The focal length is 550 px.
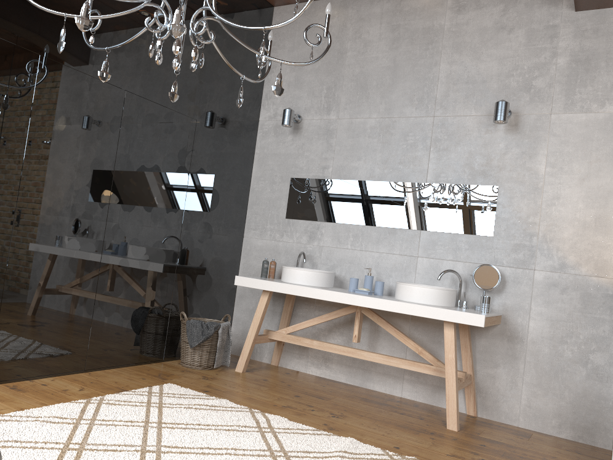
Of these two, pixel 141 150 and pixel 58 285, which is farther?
pixel 141 150

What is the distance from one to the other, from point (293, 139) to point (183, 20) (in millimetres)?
2287

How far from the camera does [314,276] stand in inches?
169

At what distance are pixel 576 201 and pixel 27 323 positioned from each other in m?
3.71

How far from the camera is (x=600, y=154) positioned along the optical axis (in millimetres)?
3733

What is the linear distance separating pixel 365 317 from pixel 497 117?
1.85m

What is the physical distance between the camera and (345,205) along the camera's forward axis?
15.3 feet

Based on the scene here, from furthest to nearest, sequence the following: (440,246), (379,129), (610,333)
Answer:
(379,129), (440,246), (610,333)

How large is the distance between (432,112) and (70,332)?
3145 mm

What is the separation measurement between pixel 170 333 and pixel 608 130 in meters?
3.61

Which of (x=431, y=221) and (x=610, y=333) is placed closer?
(x=610, y=333)

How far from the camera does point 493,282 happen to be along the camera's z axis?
3905mm

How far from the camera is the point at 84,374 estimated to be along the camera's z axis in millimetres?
3754

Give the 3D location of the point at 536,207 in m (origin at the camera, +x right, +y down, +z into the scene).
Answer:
(1.65, -0.16, 3.91)

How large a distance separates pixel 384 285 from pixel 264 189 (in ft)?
4.89

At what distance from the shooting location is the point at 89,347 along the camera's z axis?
3807 mm

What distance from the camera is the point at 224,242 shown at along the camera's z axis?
497 centimetres

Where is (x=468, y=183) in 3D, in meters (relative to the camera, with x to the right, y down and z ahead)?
(1.24, -0.36, 4.17)

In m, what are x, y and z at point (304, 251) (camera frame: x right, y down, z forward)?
(-0.02, 0.19, 4.84)

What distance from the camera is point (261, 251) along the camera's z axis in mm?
5077

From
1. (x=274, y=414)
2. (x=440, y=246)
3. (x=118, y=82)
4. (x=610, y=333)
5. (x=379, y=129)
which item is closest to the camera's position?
(x=274, y=414)

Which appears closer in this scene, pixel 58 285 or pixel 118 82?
pixel 58 285

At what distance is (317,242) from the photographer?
4783 mm
